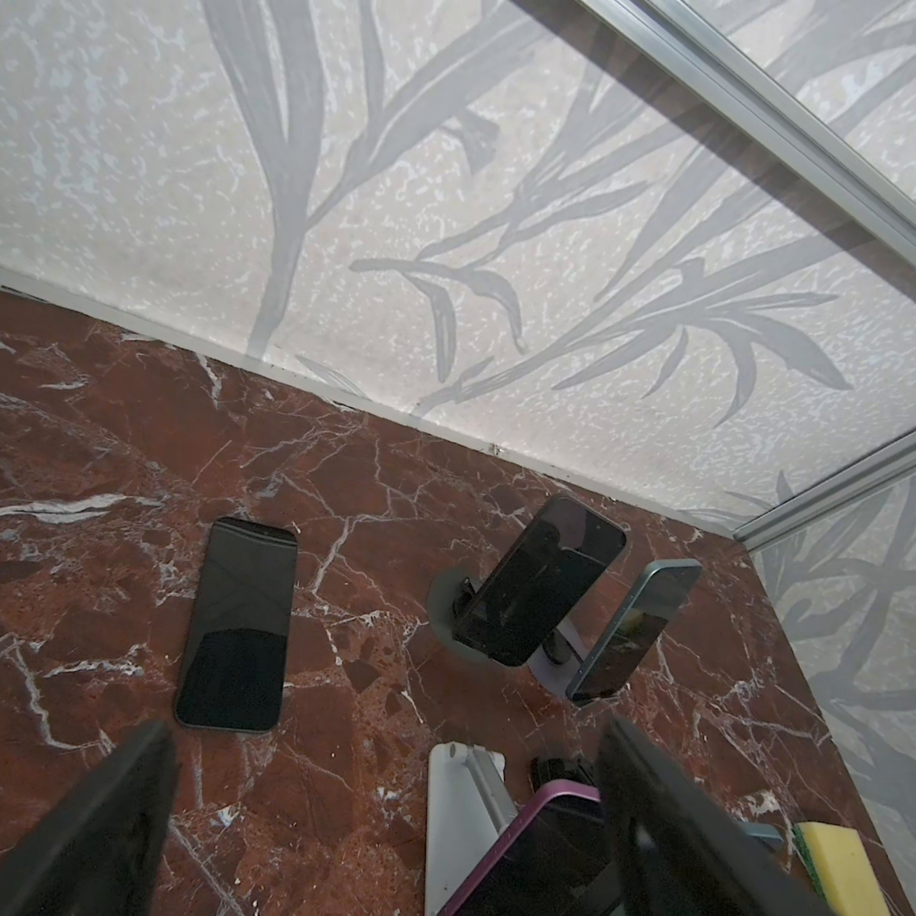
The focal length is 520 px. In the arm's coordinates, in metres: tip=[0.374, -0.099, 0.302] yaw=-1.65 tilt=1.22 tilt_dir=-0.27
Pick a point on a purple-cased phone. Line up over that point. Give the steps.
Purple-cased phone: at (560, 790)
Spot straight below the gripper: (152, 876)
Error right in the image ≈ 0.176 m
Error up in the image ≈ 0.027 m
Image right, in the arm's axes = (cos(yaw), sin(yaw)) = (cos(-1.65), sin(-1.65)) = (-0.079, -0.997)
Image up, in the arm's axes = (-sin(yaw), cos(yaw)) = (0.997, -0.079)
Move = error right × image right + error up × image up = 0.176 × (-0.079, -0.997) + 0.027 × (0.997, -0.079) = (0.013, -0.178) m
Goal = tip + move = (0.374, -0.099) + (0.013, -0.178) = (0.387, -0.277) m
Distance to move = √(0.013² + (-0.178)²) = 0.178 m
Lined up to begin with (within 0.02 m)? 0.178 ≥ 0.02, so no
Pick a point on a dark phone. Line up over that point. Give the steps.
Dark phone: at (230, 691)
Spot straight below the gripper: (152, 876)
Error right in the image ≈ 0.024 m
Error up in the image ≈ 0.094 m
Image right, in the arm's axes = (cos(yaw), sin(yaw)) = (cos(-1.65), sin(-1.65)) = (-0.079, -0.997)
Image up, in the arm's axes = (-sin(yaw), cos(yaw)) = (0.997, -0.079)
Move = error right × image right + error up × image up = 0.024 × (-0.079, -0.997) + 0.094 × (0.997, -0.079) = (0.092, -0.031) m
Goal = tip + move = (0.374, -0.099) + (0.092, -0.031) = (0.466, -0.130) m
Distance to move = √(0.092² + (-0.031)²) = 0.097 m
Lined up to begin with (within 0.02 m)? 0.097 ≥ 0.02, so no
